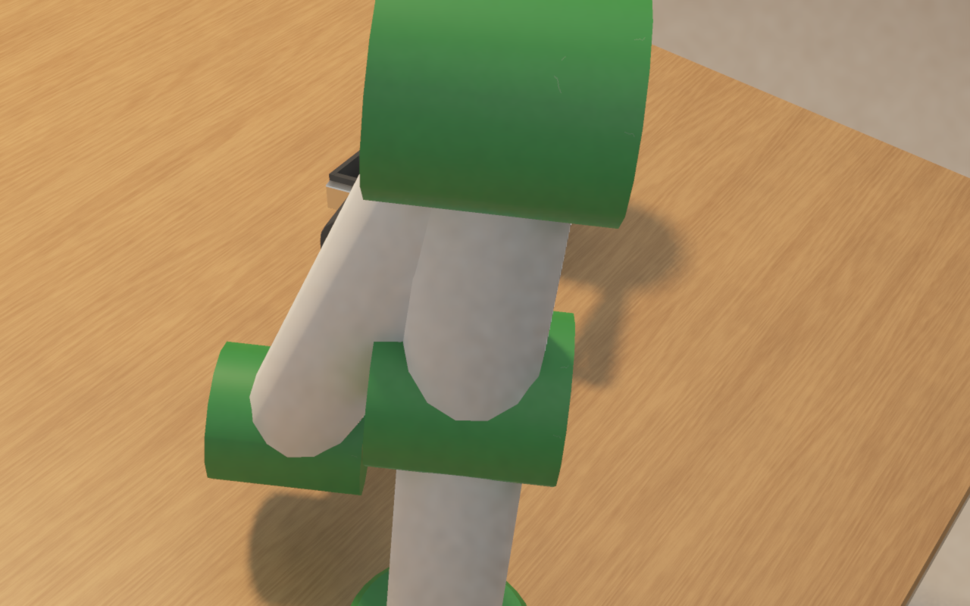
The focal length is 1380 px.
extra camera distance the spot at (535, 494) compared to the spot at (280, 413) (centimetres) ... 14
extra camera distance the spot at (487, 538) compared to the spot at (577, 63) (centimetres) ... 20
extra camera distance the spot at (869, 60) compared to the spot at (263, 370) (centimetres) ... 206
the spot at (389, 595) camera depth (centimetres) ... 61
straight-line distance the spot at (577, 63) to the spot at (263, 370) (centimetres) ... 29
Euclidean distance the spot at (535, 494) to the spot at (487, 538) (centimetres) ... 19
